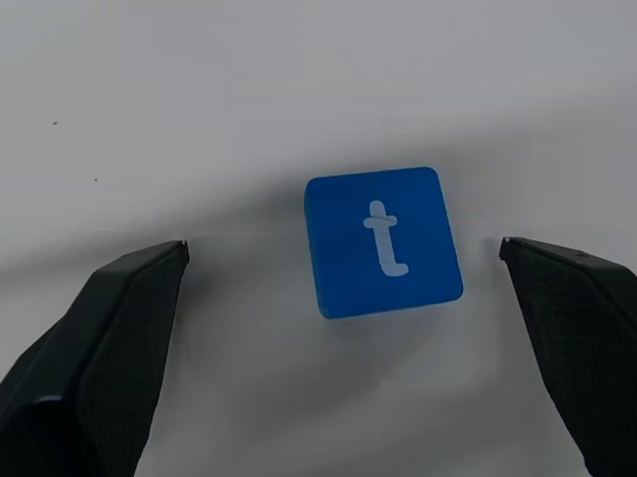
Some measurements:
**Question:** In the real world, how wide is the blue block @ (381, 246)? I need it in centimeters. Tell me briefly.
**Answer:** roughly 3.5 centimetres

